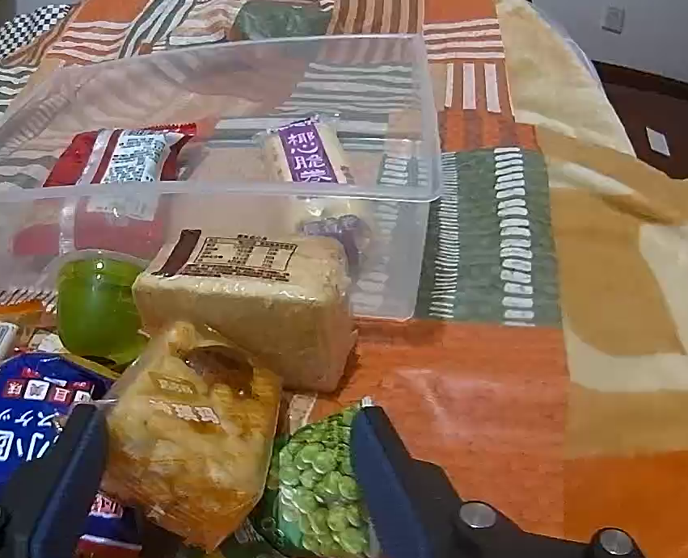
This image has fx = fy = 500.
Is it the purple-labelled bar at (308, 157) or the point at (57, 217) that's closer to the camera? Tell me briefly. It looks like the point at (57, 217) is nearer.
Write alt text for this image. Packaged snacks in and around a clear plastic bin on a patterned cloth, with dark gripper fingers in front.
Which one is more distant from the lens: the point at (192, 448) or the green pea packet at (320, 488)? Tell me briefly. The green pea packet is more distant.
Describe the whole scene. A clear plastic bin holding a red and white packet and a pale packet with a purple label sits on a cloth patterned in orange, green, cream and tan. In front of it are more snacks, including a wrapped tan block, a clear bag of golden pieces, a green packet with pea-like balls on it, a blue packet and a green cup-like container. Two dark gripper fingers reach in from the bottom of the view.
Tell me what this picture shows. A gripper is reaching toward a pile of packaged snacks beside a clear plastic bin on a colorful patterned cloth.
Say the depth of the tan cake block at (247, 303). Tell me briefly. Its depth is about 165 mm.
